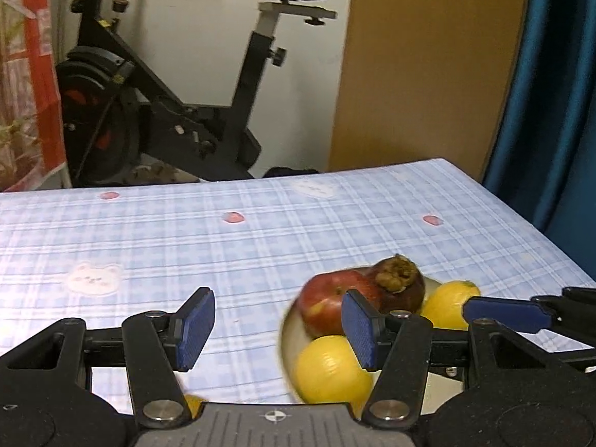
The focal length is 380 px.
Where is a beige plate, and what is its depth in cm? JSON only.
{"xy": [293, 337], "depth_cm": 29.1}
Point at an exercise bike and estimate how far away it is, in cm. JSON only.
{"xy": [109, 125], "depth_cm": 115.9}
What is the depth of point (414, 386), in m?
0.07
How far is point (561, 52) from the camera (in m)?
0.48
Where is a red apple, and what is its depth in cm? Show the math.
Location: (321, 295)
Edges: (304, 322), (368, 276)
Size in the image = sqrt((368 - 304)^2 + (322 - 276)^2) = 79 px
Physical size: about 6.2 cm
Distance from the camera = focal length * physical size / size in the image = 380 * 6.2 / 79 = 29.8 cm
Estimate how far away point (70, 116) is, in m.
1.15
